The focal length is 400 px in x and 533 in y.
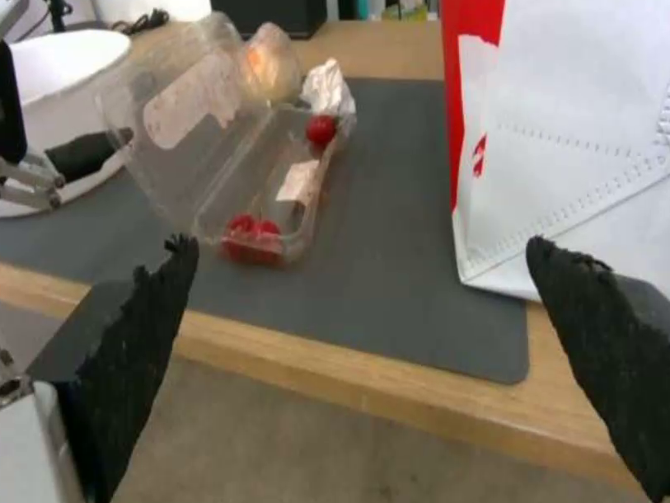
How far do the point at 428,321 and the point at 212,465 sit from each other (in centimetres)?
96.3

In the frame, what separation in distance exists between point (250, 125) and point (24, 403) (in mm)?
384

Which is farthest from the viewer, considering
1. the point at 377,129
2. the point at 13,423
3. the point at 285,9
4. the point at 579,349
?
the point at 285,9

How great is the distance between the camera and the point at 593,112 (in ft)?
0.727

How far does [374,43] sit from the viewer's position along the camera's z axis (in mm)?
712

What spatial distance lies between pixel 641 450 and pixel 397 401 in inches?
7.25

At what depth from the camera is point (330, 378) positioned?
0.270 m

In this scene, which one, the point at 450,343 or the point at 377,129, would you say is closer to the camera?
the point at 450,343

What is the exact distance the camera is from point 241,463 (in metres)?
1.072

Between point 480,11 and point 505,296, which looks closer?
point 480,11

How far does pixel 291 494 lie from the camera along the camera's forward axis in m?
1.015

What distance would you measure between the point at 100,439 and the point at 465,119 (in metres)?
0.260

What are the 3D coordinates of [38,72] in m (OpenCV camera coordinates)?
(-0.394, -0.178, 0.529)

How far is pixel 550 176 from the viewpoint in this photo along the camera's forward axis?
0.245 metres

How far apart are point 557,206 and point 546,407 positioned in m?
0.092

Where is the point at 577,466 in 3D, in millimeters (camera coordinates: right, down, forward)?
(141, 94, 233)

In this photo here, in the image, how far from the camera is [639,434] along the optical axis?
83 millimetres

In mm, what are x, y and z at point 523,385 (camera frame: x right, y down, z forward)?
(118, 63, 251)

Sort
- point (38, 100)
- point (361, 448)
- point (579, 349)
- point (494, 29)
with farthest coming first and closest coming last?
point (361, 448)
point (38, 100)
point (494, 29)
point (579, 349)

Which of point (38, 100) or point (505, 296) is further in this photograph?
point (38, 100)

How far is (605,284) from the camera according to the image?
0.304ft

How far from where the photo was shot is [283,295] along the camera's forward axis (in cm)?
31.7

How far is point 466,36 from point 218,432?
1.079 metres
